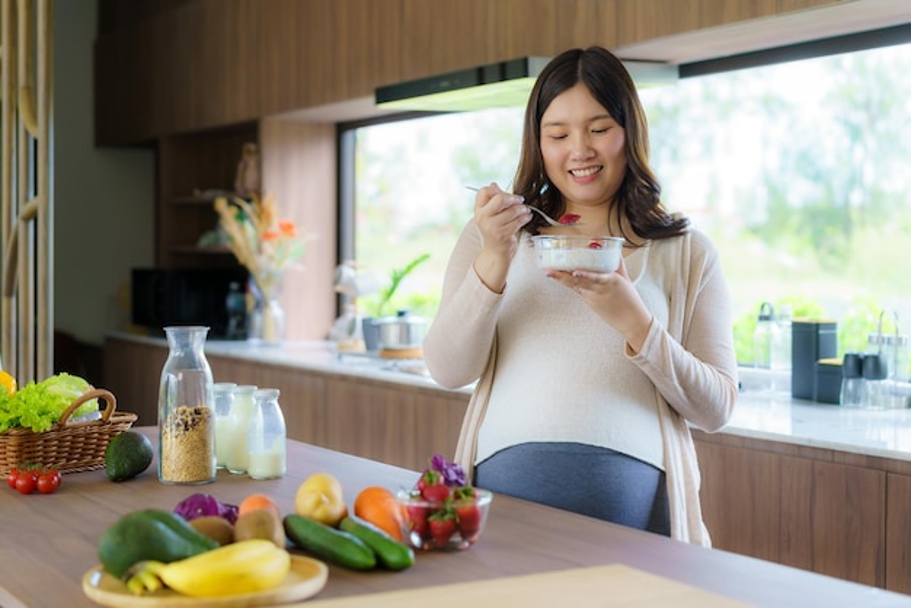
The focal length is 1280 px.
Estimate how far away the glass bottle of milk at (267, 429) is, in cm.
219.7
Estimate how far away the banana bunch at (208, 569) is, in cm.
142.0
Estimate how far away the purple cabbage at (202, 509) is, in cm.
170.7
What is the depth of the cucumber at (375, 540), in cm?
157.5
